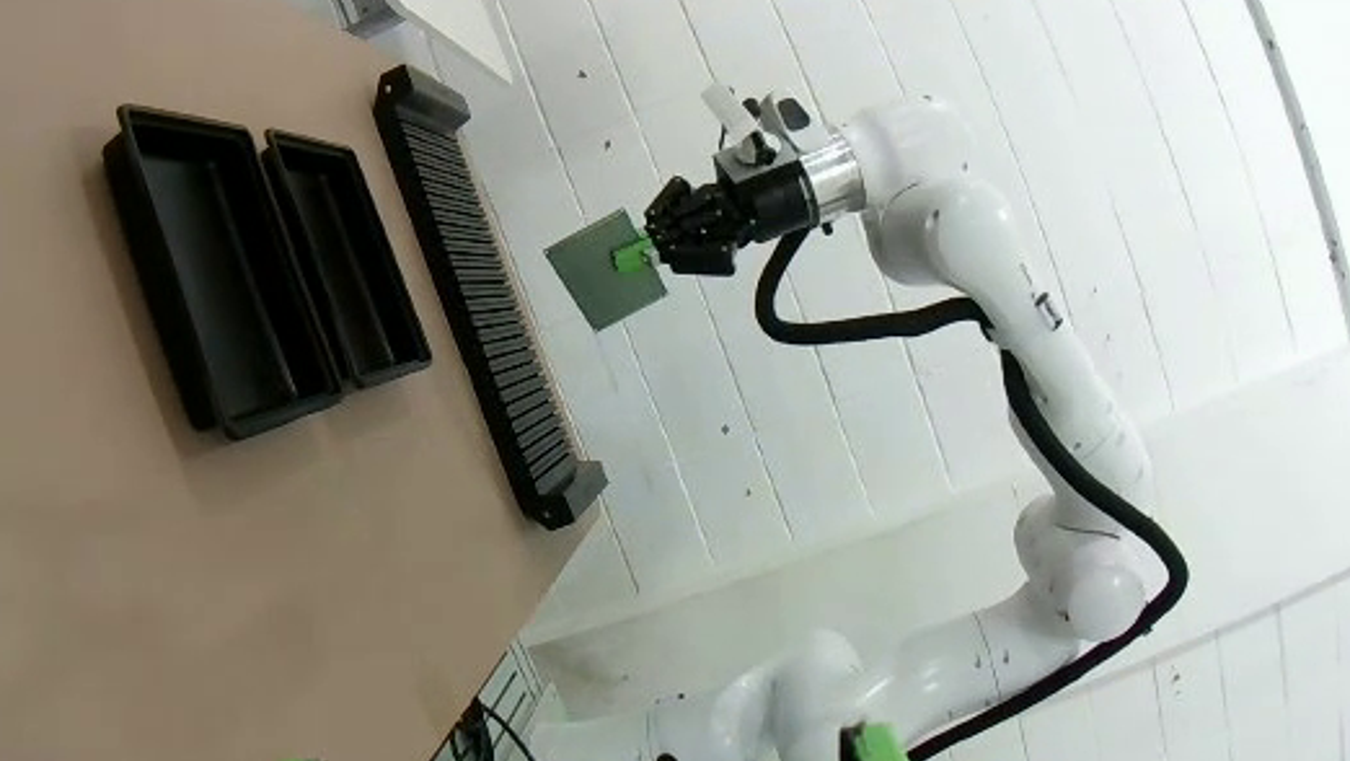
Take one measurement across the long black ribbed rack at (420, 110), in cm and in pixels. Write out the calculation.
Actual span: about 47.2 cm
Edges: (404, 68), (573, 522)
Apparent span = sqrt((573 - 404)^2 + (522 - 68)^2) = 484 px
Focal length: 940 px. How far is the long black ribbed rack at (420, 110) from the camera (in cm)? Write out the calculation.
Distance from the camera = focal length * actual span / apparent span = 940 * 47.2 / 484 = 91.7 cm
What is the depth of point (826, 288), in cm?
199.9
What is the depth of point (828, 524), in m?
2.065
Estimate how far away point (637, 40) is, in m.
1.956
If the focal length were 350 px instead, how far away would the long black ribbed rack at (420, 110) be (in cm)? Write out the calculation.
Distance from the camera = focal length * actual span / apparent span = 350 * 47.2 / 484 = 34.1 cm
